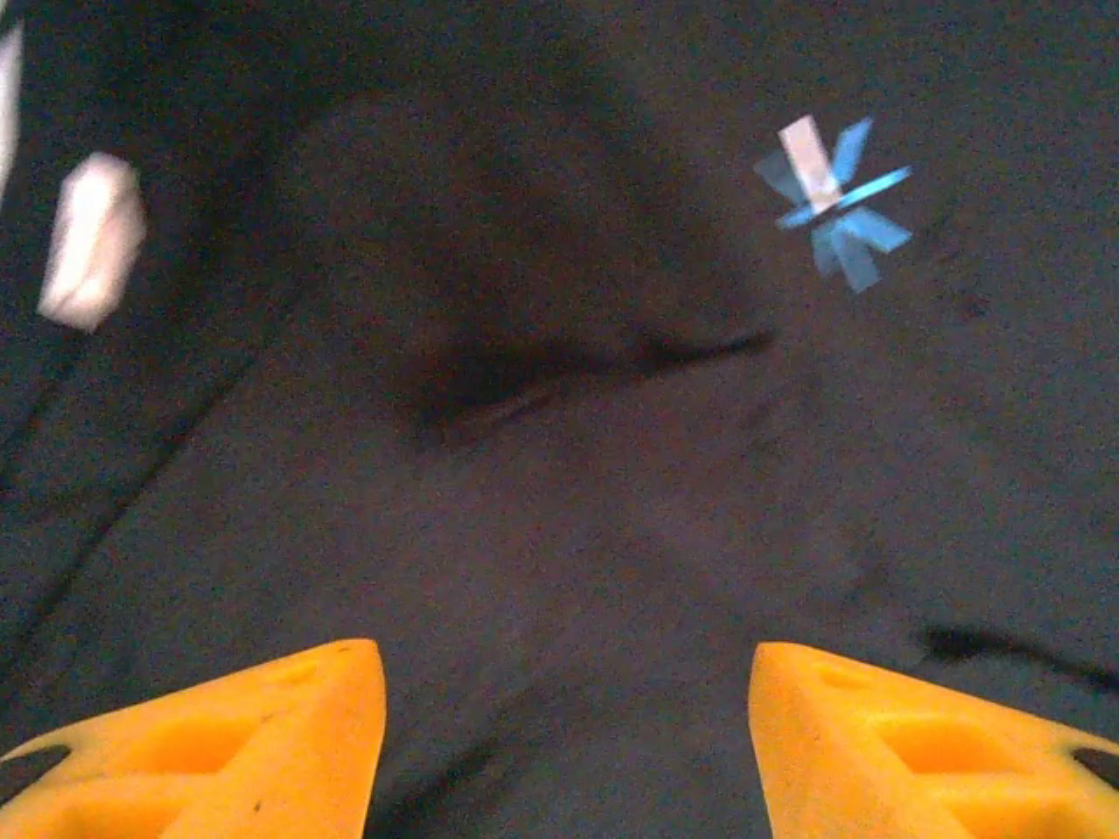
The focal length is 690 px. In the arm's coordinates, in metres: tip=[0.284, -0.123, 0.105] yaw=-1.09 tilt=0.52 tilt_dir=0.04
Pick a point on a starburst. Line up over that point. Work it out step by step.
Starburst: at (834, 196)
Where the gripper would land: (478, 551)
Gap right in the image ≈ 0.109 m
Gap up in the image ≈ 0.105 m
Image right, in the arm's axes = (cos(yaw), sin(yaw)) = (cos(-1.09), sin(-1.09)) = (0.462, -0.887)
Image up, in the arm's axes = (-sin(yaw), cos(yaw)) = (0.887, 0.462)
Move = gap right × image right + gap up × image up = 0.109 × (0.462, -0.887) + 0.105 × (0.887, 0.462) = (0.143, -0.048) m
New position = tip + move = (0.284, -0.123) + (0.143, -0.048) = (0.427, -0.171) m
Length of the move = √(0.143² + (-0.048)²) = 0.151 m
Lined up before the move (within 0.02 m)? 0.151 ≥ 0.02, so no
